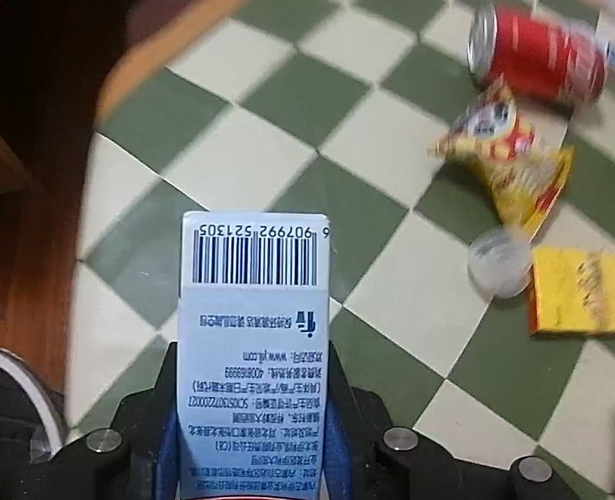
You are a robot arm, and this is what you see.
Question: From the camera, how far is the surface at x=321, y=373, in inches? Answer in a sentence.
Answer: Measured from the camera, the surface at x=321, y=373 is 4 inches away.

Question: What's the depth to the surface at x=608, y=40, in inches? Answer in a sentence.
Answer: The surface at x=608, y=40 has a depth from the camera of 15 inches.

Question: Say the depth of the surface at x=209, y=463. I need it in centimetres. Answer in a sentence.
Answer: The z-distance from the camera to the surface at x=209, y=463 is 9 centimetres.

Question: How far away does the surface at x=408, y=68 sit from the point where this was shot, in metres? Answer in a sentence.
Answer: Relative to the camera, the surface at x=408, y=68 sits at a depth of 0.34 metres.

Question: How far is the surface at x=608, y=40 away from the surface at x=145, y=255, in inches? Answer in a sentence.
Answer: The surface at x=608, y=40 and the surface at x=145, y=255 are 20 inches apart.

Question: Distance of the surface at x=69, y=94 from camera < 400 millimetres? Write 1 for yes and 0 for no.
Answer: 0

